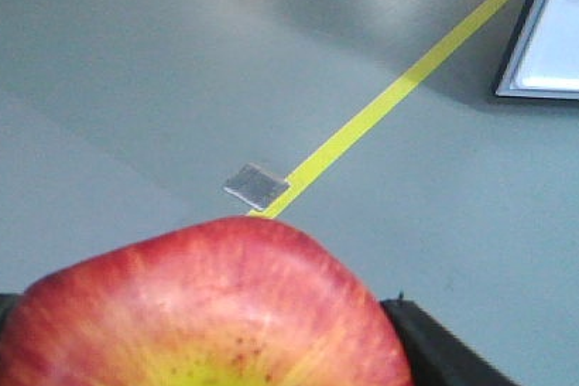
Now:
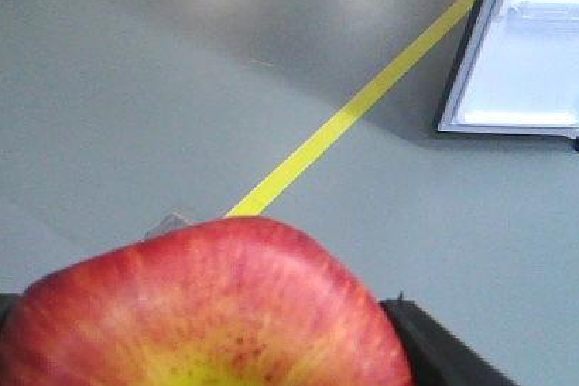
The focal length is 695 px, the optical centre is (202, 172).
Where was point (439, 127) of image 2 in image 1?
[498, 92]
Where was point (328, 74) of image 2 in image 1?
[387, 44]
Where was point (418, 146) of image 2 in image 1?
[476, 110]
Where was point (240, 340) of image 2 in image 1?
moved
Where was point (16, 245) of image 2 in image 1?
[108, 187]
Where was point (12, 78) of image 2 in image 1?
[90, 42]
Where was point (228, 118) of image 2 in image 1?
[294, 81]
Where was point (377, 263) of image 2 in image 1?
[443, 211]
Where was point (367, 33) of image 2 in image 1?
[422, 8]
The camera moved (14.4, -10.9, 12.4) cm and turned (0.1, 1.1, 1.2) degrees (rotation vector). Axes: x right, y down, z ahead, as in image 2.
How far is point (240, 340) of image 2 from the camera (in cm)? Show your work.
Match in image 1: it moved, so can't triangulate
Depth ≈ 9.8 cm
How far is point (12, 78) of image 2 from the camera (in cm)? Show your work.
Match in image 1: (90, 42)
Lens distortion: small
With the camera's turn undone = (90, 42) rotated by (-0.1, -1.1, -1.2) degrees = (74, 45)
Shift in x = 74 − 12 = 62 px
Pixels from centre = 74 − 202 = -128 px
Depth = (focal length × move right − pixels from centre × move ahead) / shift = (695 × 14.4 − (-128) × 12.4) / 62 = (10008 − (-1587.2)) / 62 = 11595.2 / 62 = 187.0 cm
